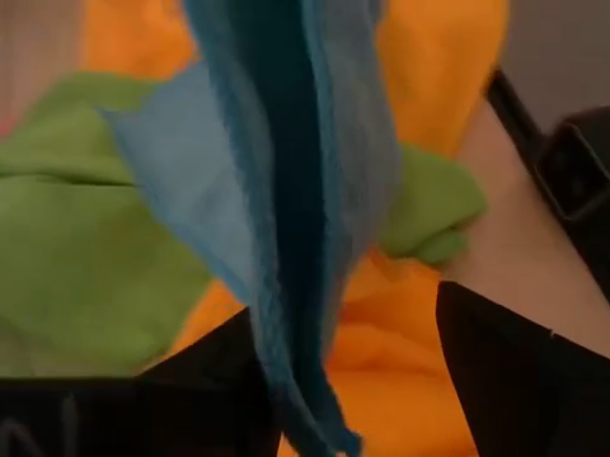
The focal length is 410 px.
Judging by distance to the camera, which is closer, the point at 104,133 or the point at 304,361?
the point at 304,361

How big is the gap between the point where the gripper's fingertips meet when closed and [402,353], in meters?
0.106

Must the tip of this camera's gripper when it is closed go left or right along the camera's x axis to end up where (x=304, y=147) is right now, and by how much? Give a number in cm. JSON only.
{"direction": "left", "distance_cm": 1.9}

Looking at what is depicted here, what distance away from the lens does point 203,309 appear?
8.59 inches

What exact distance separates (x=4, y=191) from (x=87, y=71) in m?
0.109

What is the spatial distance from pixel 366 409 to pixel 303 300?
0.126 meters

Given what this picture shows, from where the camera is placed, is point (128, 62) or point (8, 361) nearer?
point (8, 361)

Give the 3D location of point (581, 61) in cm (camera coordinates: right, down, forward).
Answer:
(19.3, -11.7, 27.1)

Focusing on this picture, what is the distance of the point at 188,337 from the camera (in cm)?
20.8

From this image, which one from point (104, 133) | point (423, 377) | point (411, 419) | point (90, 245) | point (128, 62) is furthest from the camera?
point (128, 62)

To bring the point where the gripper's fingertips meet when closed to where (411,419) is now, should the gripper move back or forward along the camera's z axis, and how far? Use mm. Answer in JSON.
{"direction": "forward", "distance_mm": 66}

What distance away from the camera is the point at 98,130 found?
276 millimetres

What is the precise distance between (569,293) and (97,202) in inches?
10.30

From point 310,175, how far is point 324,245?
0.014m

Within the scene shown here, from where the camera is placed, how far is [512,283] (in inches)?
8.65

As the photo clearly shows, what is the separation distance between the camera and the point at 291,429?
0.245 feet

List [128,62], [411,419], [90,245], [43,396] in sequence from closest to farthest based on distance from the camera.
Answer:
[43,396], [411,419], [90,245], [128,62]

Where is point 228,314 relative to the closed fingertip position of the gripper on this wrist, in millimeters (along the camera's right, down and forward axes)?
(-59, 25, 111)

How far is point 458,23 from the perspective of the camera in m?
0.287

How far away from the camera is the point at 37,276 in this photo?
0.749 feet

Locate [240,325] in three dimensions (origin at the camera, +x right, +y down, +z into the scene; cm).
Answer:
(-1.2, 1.8, 7.8)

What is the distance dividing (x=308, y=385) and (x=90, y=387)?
0.051 meters

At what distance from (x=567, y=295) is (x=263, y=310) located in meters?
0.209

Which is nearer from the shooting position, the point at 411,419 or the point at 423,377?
the point at 411,419

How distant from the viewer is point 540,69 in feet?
0.898

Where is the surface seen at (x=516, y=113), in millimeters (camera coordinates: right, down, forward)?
(140, -76, 262)

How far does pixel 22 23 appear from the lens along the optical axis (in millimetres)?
365
